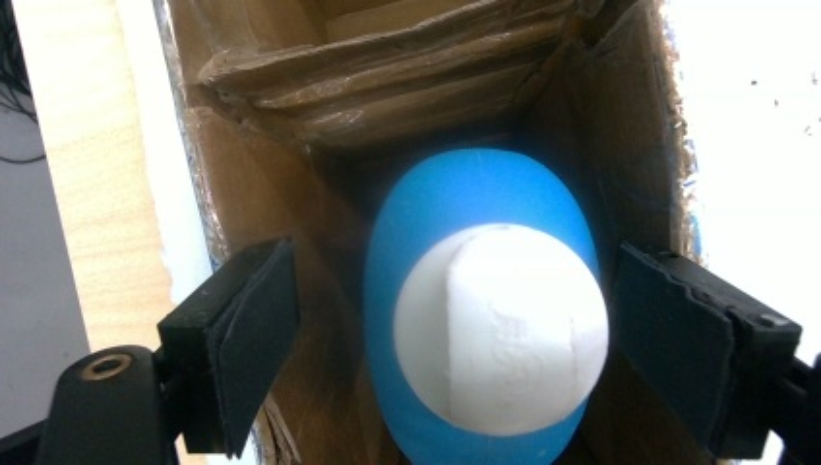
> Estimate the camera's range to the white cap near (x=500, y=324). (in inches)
Roughly 2.2 in from the viewpoint.
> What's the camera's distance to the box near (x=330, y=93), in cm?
12.9 cm, roughly.
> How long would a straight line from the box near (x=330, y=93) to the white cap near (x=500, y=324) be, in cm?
Looks like 9.9 cm.
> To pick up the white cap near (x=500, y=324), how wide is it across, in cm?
Maybe 2.9 cm.
